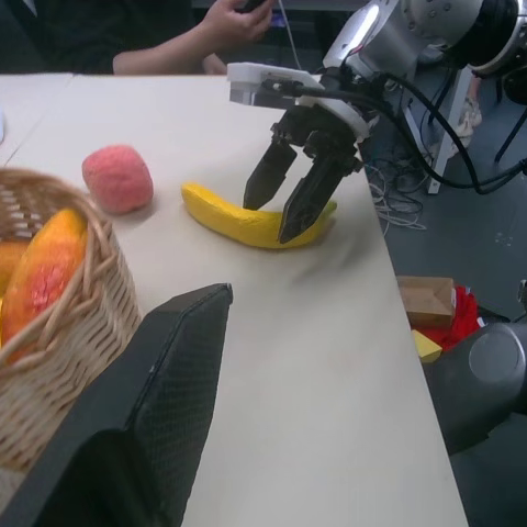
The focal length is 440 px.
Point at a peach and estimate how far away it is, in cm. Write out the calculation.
Position in the image: (115, 172)
Edge pixels: (105, 147), (130, 210)
Apparent span = sqrt((130 - 105)^2 + (210 - 147)^2) = 68 px
Physical span ≈ 5.9 cm
Distance from the camera = focal length * physical span / apparent span = 440 * 5.9 / 68 = 38.2 cm
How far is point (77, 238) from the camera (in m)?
0.241
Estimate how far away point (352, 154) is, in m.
0.341
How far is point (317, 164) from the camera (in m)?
0.336
